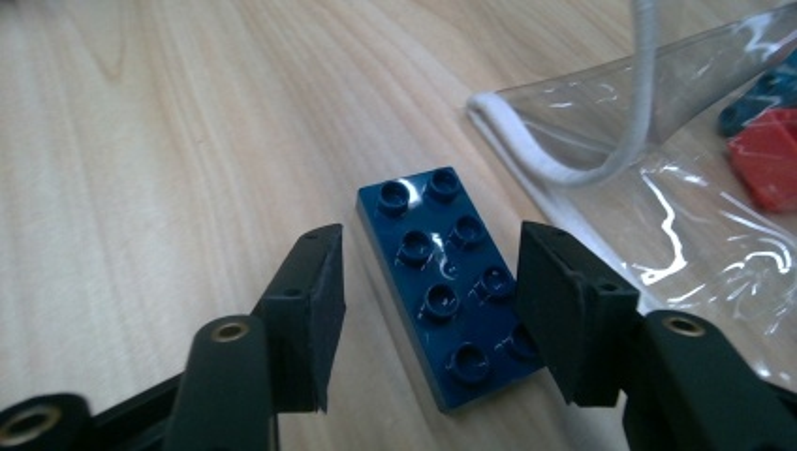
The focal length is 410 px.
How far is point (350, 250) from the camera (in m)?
0.114
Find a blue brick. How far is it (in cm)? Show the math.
Position in the image: (444, 267)
Opposite edges: (409, 178), (494, 390)
Size in the image = sqrt((494 - 409)**2 + (390 - 178)**2) = 228 px
Actual size ~ 5.5 cm
Distance = focal length * actual size / size in the image = 410 * 5.5 / 228 = 9.9 cm
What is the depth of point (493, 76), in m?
0.166
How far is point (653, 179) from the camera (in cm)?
14.9
